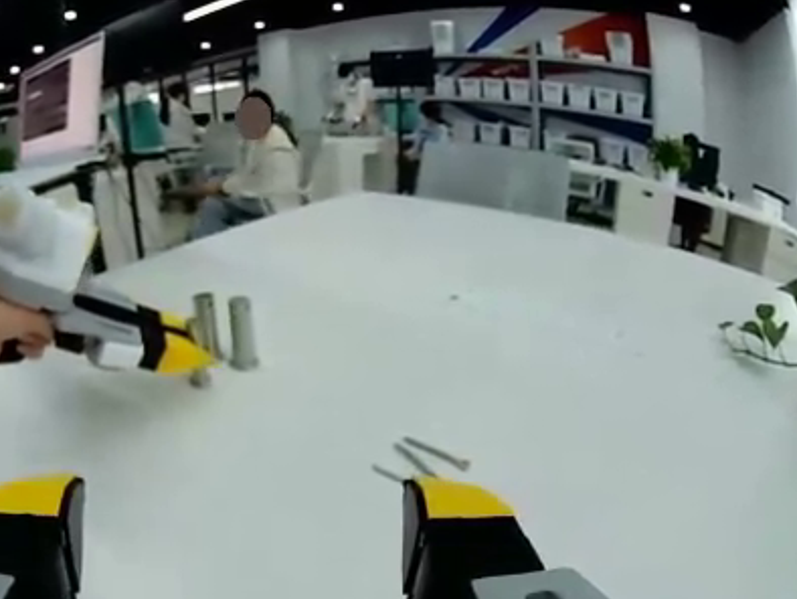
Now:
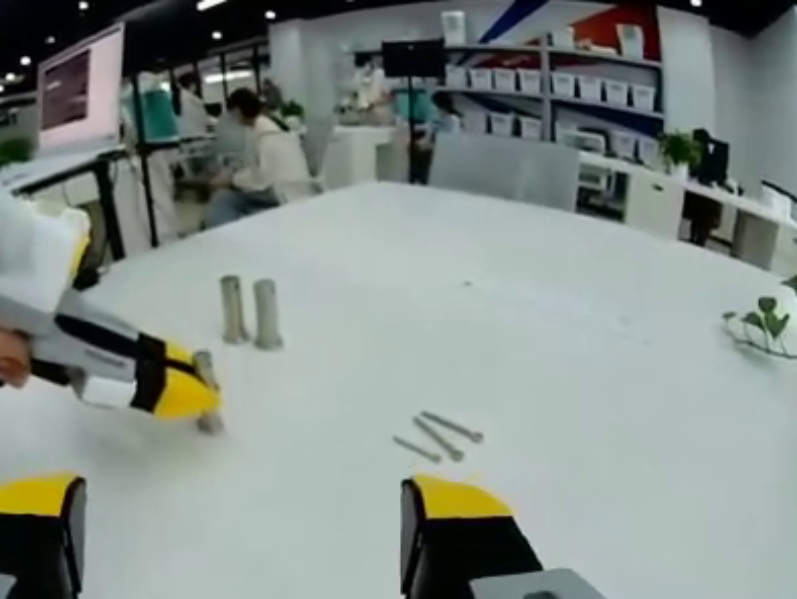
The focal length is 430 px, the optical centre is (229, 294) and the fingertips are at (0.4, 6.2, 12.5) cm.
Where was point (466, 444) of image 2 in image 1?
[449, 470]
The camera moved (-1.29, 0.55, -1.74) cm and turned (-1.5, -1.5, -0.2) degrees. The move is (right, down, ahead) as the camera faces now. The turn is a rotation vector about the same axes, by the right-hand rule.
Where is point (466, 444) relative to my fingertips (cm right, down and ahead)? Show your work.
Match in image 1: (449, 470)
Lens distortion: too large to triangulate
Estimated depth ≈ 25.3 cm
Right of the camera ≈ 16.5 cm
Down from the camera ≈ 10.4 cm
Offset = (right, down, depth) − fingertips = (16.5, 10.4, 25.3) − (0.4, 6.2, 12.5) = (16.1, 4.2, 12.8) cm
Is that point where the fingertips would close? no
